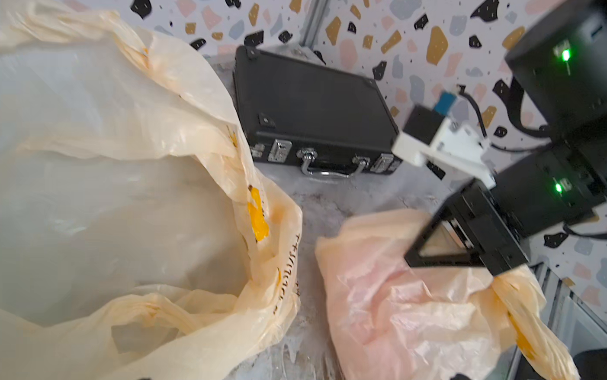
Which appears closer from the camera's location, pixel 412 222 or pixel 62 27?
pixel 62 27

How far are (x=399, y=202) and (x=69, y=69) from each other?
49.6 cm

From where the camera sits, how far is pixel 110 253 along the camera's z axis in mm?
318

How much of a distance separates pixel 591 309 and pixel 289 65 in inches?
29.79

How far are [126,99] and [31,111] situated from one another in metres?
0.073

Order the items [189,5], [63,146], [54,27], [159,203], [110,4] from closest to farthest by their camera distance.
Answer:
[54,27] → [63,146] → [159,203] → [110,4] → [189,5]

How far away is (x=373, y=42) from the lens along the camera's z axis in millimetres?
706

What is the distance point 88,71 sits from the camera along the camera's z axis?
24.5cm

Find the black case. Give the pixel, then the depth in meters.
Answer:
(313, 104), 0.513 meters

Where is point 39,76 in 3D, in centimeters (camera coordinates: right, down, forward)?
(-20.6, -8.2, 23.7)

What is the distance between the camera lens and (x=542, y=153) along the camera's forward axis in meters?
0.225

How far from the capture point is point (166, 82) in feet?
0.823

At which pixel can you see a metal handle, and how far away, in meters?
(329, 173), 0.512 meters

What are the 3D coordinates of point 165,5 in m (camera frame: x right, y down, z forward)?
(-0.223, -0.274, 0.503)

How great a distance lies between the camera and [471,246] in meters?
0.250

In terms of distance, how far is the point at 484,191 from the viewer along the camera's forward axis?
0.758 feet

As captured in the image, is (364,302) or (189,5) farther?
(189,5)

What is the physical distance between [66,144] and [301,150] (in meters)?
0.288

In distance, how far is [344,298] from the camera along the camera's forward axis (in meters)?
0.300

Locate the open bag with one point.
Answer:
(71, 181)
